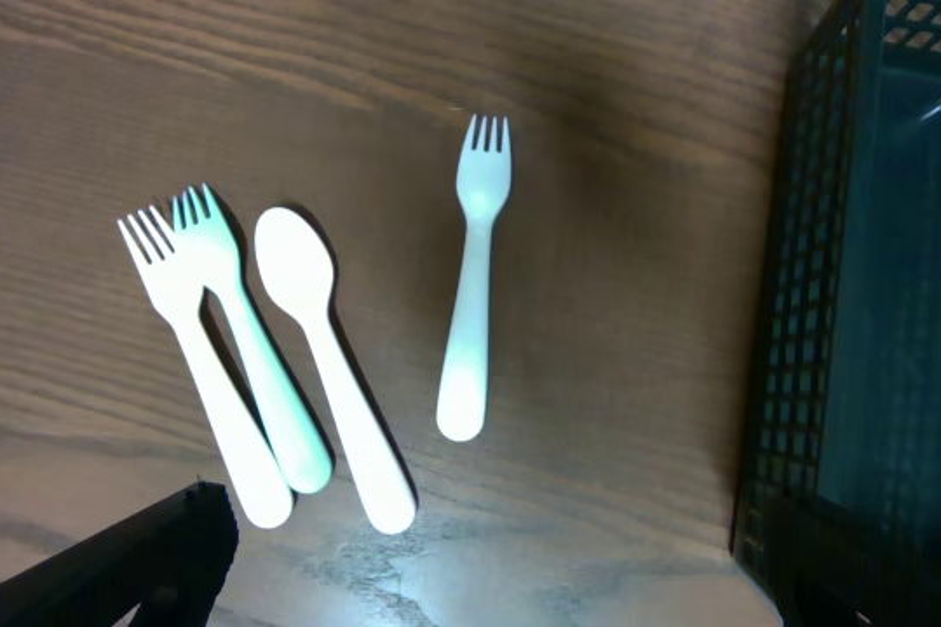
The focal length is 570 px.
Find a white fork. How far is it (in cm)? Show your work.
Pixel: (173, 288)
Opposite edges: (140, 212), (279, 525)
Apparent size = √((279 - 140)² + (525 - 212)²) = 342 px
Real size ≈ 16.7 cm
Distance = focal length · real size / apparent size = 570 · 16.7 / 342 = 27.8 cm
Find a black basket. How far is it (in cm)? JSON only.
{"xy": [893, 432], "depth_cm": 26.7}
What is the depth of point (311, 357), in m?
0.27
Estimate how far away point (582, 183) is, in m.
0.28
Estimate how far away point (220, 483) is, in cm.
26.2
